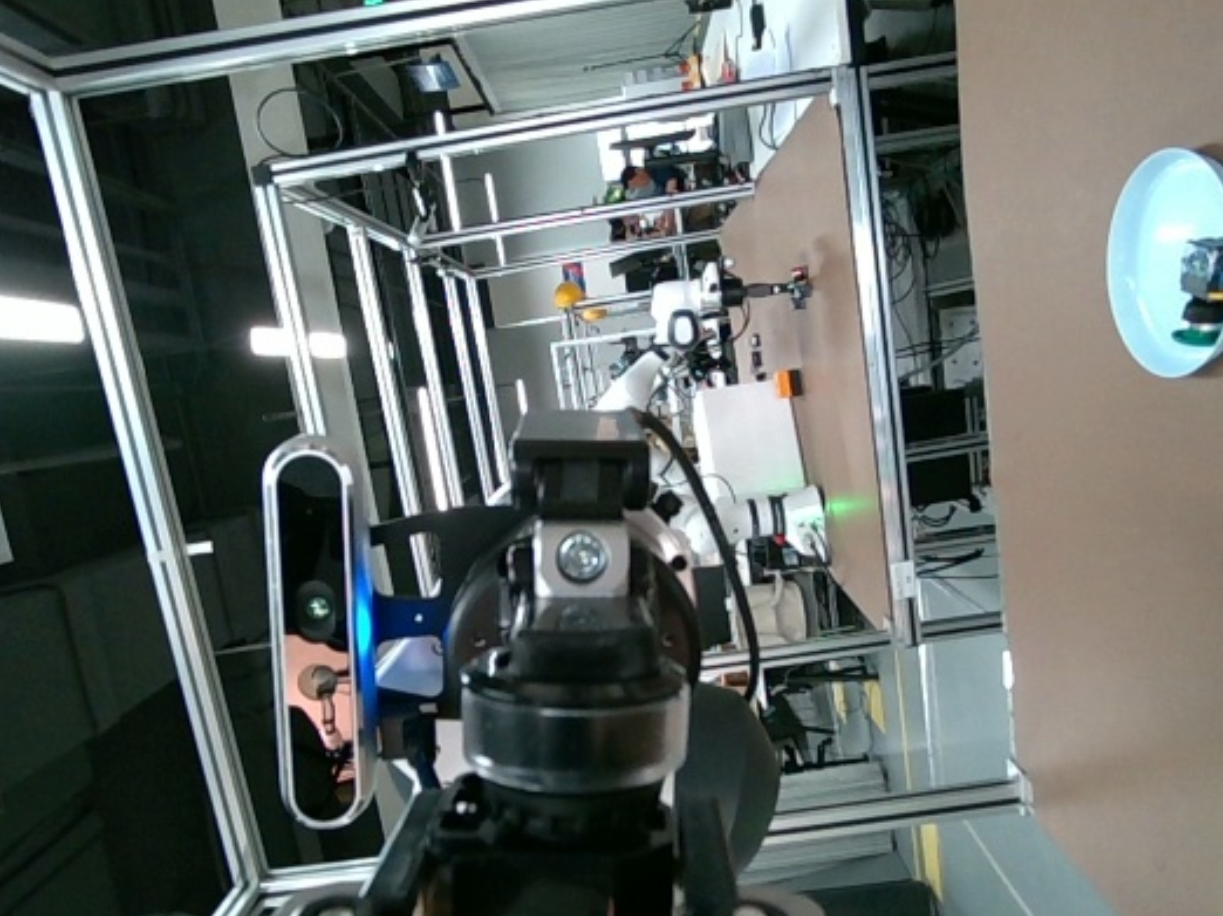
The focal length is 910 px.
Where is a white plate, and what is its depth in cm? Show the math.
Position in the image: (1179, 197)
Endpoints: (1181, 151), (1181, 376)
Size in the image = 376 - 151 = 225 px
Physical size ≈ 17.8 cm
Depth = focal length · physical size / size in the image = 910 · 17.8 / 225 = 72.0 cm
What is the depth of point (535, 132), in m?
1.805
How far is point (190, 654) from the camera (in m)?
1.310
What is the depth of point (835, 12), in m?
1.798
